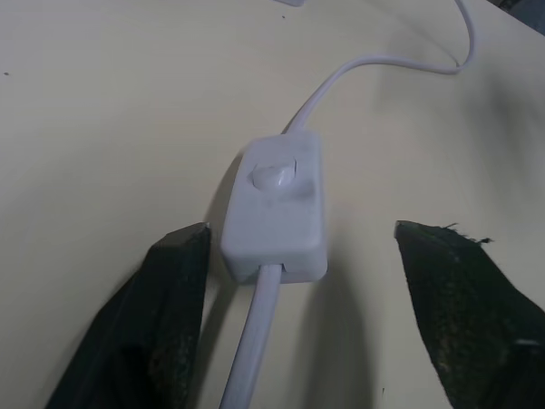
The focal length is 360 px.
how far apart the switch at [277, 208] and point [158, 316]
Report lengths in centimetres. 4.4 cm
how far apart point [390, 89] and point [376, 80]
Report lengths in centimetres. 1.0 cm
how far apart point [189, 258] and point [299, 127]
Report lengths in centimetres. 9.1 cm
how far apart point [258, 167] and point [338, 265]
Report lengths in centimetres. 4.3 cm
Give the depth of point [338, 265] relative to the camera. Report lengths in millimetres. 120 mm
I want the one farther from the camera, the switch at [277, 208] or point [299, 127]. point [299, 127]
